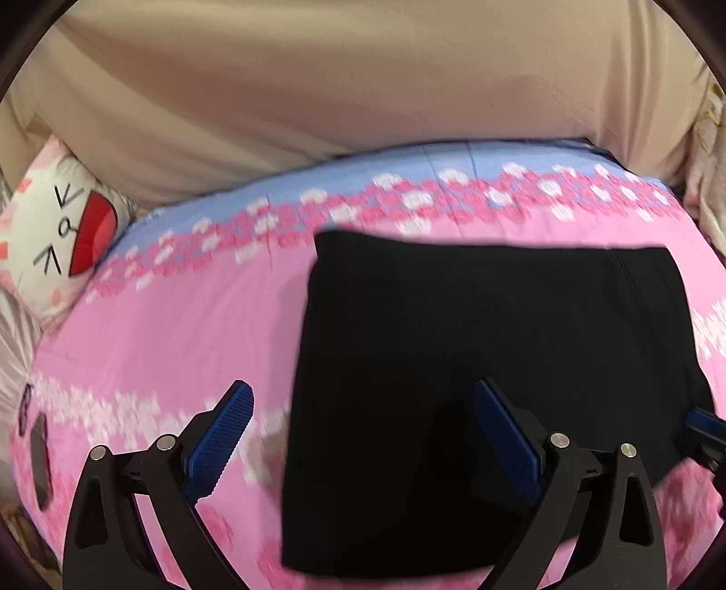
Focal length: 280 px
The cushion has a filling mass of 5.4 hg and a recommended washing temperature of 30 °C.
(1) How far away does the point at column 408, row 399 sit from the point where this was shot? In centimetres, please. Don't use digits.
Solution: Sixteen centimetres.
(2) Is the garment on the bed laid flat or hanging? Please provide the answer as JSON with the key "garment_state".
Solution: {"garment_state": "laid flat"}
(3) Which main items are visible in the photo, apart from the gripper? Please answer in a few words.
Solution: Black garment, patterned bedspread, cushion with a face, beige fabric.
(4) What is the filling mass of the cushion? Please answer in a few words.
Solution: 5.4 hg
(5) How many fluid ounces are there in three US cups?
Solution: Three US cups are equal to 24 US fluid ounces.
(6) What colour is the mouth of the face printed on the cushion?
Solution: The mouth of the face on the cushion is red.
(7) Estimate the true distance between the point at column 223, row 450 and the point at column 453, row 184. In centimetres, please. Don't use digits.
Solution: Thirty-six centimetres.
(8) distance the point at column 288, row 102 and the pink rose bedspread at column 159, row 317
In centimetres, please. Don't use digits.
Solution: Thirty-one centimetres.
